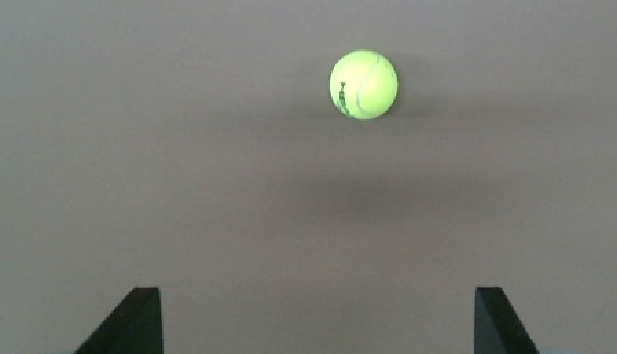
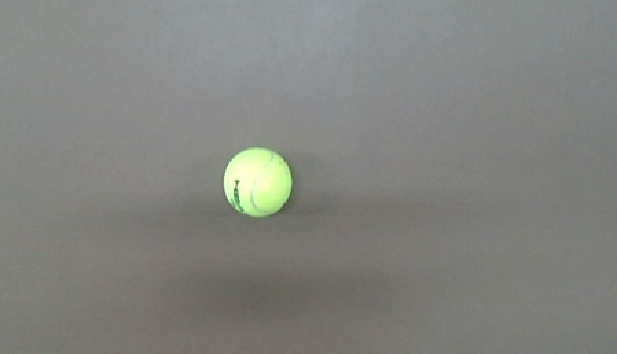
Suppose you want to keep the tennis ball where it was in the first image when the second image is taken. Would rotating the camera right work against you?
yes
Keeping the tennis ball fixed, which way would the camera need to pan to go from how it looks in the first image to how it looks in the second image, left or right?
right
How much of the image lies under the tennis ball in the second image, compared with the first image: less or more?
less
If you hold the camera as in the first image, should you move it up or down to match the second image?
up
